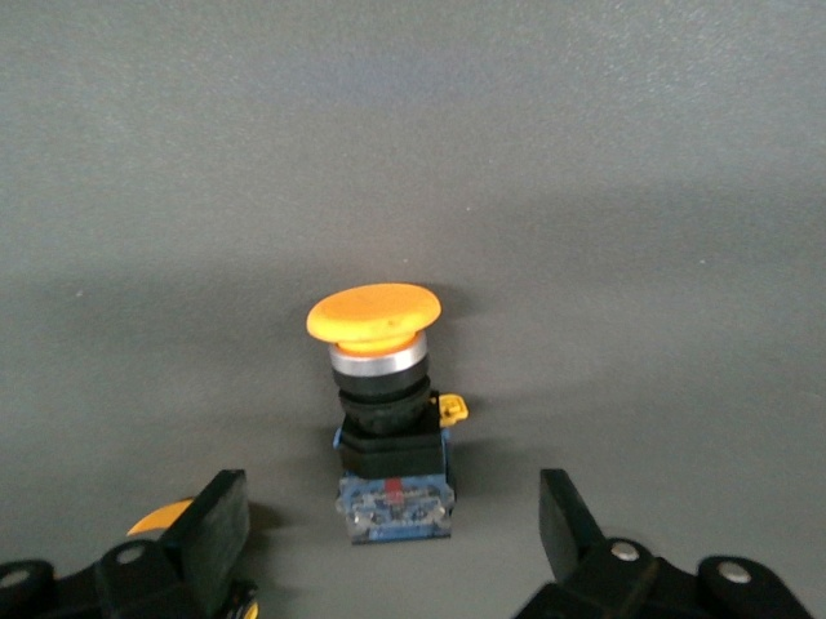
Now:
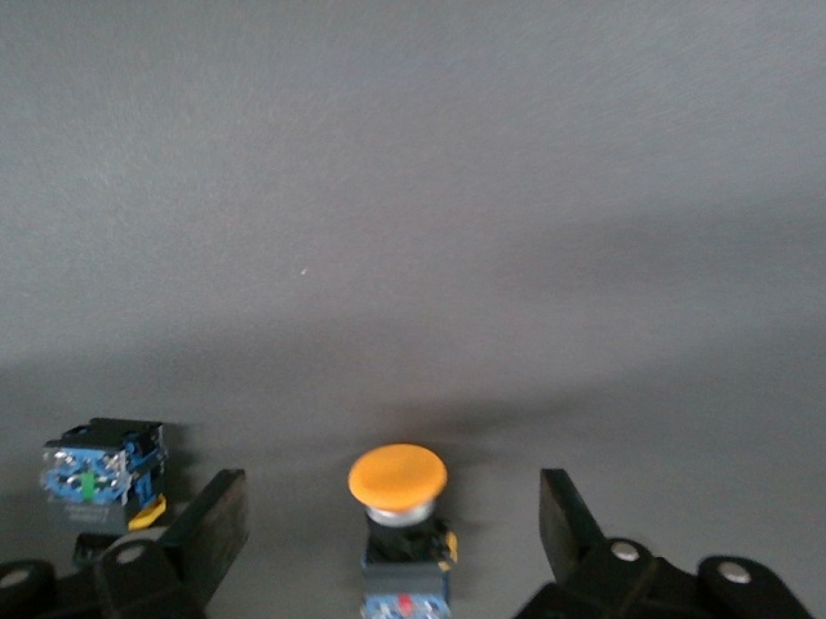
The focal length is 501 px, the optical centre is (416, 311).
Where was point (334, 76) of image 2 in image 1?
[111, 46]
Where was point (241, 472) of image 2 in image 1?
on the gripper
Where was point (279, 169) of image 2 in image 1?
[42, 161]
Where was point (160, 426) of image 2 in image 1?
out of view
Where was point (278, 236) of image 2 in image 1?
[45, 245]
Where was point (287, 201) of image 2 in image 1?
[55, 203]
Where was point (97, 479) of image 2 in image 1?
out of view
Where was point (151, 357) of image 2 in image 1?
out of view
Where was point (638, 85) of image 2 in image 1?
[498, 101]
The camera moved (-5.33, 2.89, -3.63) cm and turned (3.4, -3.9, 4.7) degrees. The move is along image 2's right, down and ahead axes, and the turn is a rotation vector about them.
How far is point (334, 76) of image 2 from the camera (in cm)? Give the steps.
Same point in image 1: (111, 46)
Lens distortion: small
Without the rotation = (111, 46) rotated by (-3.4, 3.9, -4.7) degrees = (145, 115)
Disparity in x = 145 − 334 = -189 px
Pixels from centre = 145 − 416 = -271 px
Depth = (focal length × move right − pixels from centre × move ahead) / disparity = (501 × (-5.33) − (-271) × (-3.63)) / (-189) = (-2670.33 − 983.73) / (-189) = -3654.06 / (-189) = 19.3 cm
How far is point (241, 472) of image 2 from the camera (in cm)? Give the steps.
Same point in image 1: it moves with the camera, so can't triangulate
Depth by eye ≈ 15.3 cm
